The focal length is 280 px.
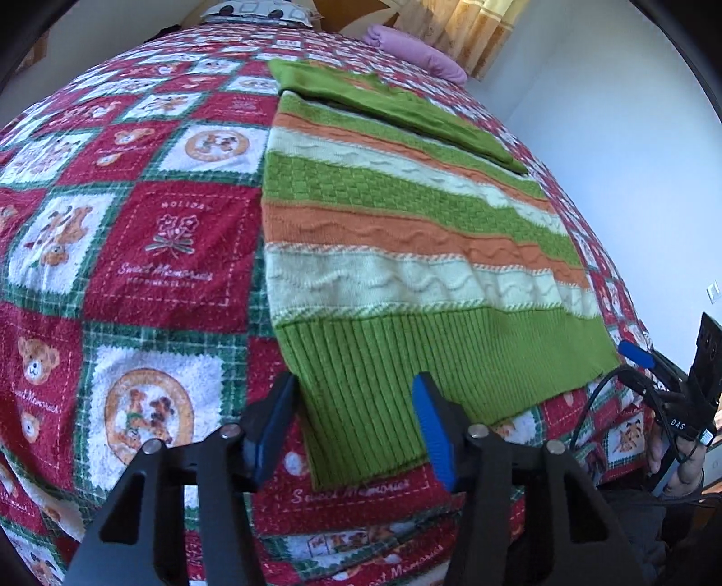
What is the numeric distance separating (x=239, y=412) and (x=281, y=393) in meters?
0.030

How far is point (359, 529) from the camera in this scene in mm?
95

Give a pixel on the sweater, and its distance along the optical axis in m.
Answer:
[406,235], 0.175 m

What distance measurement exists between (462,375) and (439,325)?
0.032m

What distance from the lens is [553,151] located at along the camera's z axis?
139.0 centimetres

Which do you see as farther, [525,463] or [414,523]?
[414,523]

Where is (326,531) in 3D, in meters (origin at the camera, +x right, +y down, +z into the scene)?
(-0.011, 0.097, 0.091)

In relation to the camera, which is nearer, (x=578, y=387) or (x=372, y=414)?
(x=372, y=414)

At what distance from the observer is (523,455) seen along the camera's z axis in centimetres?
6.5

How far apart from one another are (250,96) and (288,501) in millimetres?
361

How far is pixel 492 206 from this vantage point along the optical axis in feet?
0.809

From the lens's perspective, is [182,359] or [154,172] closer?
[182,359]

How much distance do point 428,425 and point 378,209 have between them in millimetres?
137

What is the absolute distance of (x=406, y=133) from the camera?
11.09 inches

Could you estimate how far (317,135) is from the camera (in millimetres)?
200

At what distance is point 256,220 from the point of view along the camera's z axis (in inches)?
5.64

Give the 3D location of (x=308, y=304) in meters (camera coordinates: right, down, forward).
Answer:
(-0.020, -0.001, 0.128)

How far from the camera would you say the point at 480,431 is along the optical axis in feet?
0.242

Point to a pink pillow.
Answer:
[415,50]
